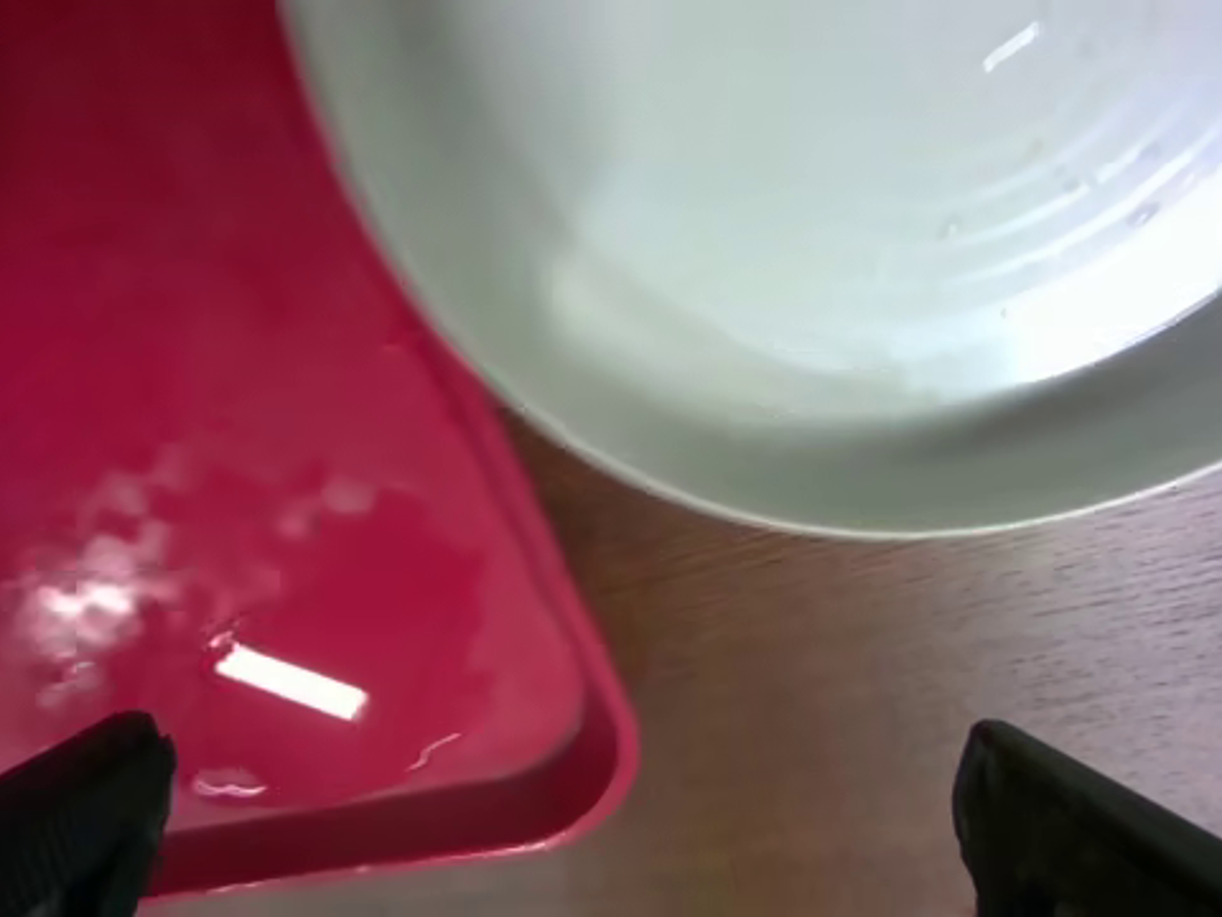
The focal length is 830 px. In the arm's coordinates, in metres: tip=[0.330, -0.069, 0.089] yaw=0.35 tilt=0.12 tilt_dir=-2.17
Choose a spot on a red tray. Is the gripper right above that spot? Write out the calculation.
Red tray: at (138, 487)
Spot straight below the gripper: (596, 456)
Gap right in the picture: about -0.112 m
Gap up in the picture: about -0.028 m
Picture right, in the arm's axes = (cos(yaw), sin(yaw)) = (cos(0.35), sin(0.35)) = (0.939, 0.343)
Picture up, in the arm's axes = (-sin(yaw), cos(yaw)) = (-0.343, 0.939)
Move = gap right * picture right + gap up * picture up = -0.112 * (0.939, 0.343) + (-0.028) * (-0.343, 0.939) = (-0.096, -0.065) m
Goal = tip + move = (0.330, -0.069) + (-0.096, -0.065) = (0.234, -0.134) m
Distance to move = sqrt((-0.096)^2 + (-0.065)^2) = 0.116 m
Lined up (within 0.02 m)? 0.116 >= 0.02, so no
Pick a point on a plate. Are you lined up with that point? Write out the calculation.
Plate: at (907, 268)
Spot straight below the gripper: (596, 456)
Gap right in the picture: about 0.056 m
Gap up in the picture: about 0.034 m
Picture right, in the arm's axes = (cos(yaw), sin(yaw)) = (cos(0.35), sin(0.35)) = (0.939, 0.343)
Picture up, in the arm's axes = (-sin(yaw), cos(yaw)) = (-0.343, 0.939)
Move = gap right * picture right + gap up * picture up = 0.056 * (0.939, 0.343) + 0.034 * (-0.343, 0.939) = (0.041, 0.051) m
Goal = tip + move = (0.330, -0.069) + (0.041, 0.051) = (0.371, -0.018) m
Distance to move = sqrt(0.041^2 + 0.051^2) = 0.065 m
Lined up (within 0.02 m)? 0.065 >= 0.02, so no
